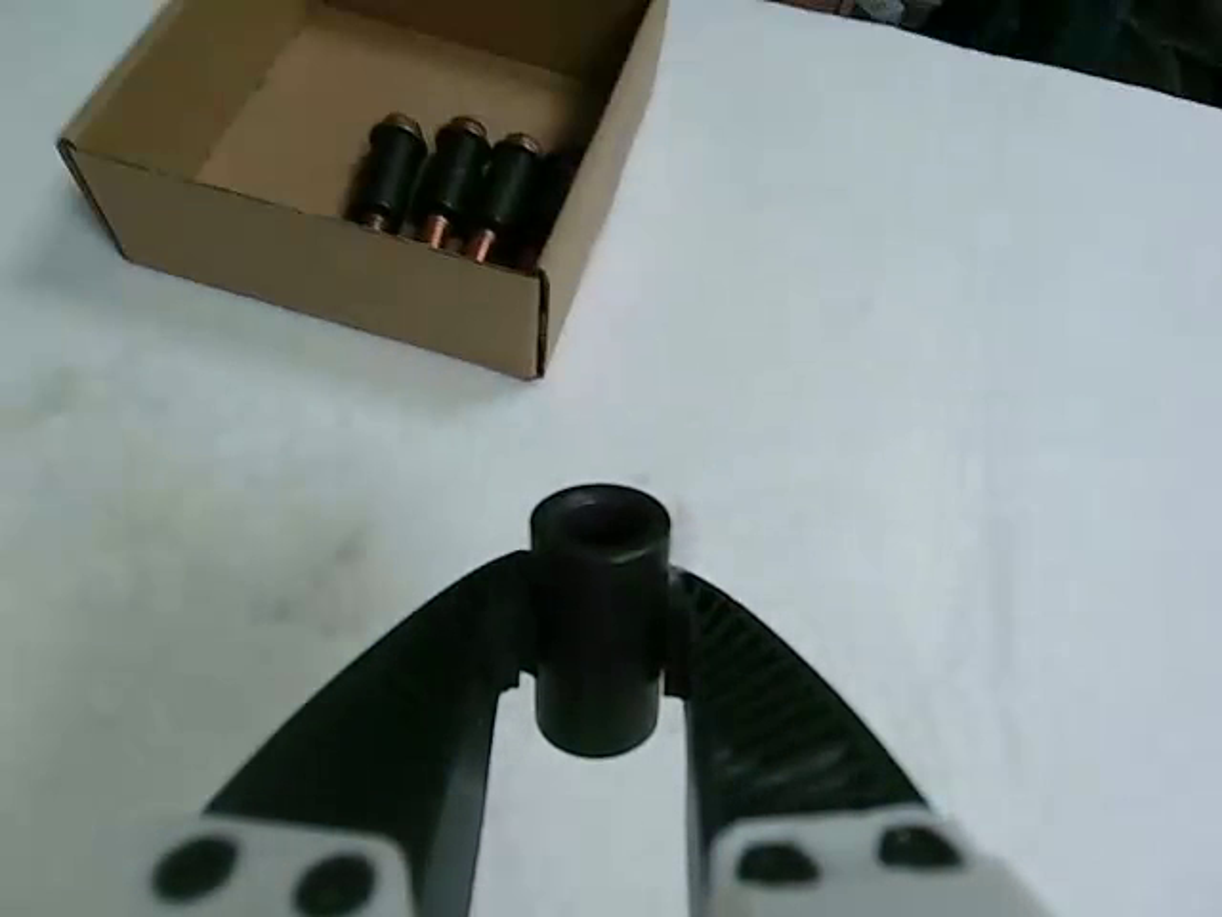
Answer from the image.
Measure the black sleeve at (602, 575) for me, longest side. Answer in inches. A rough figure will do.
2 in
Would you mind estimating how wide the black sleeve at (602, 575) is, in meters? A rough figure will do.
0.02 m
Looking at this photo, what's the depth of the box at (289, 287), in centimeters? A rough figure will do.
30 cm
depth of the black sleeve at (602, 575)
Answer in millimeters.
123 mm
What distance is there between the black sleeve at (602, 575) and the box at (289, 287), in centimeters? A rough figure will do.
22 cm
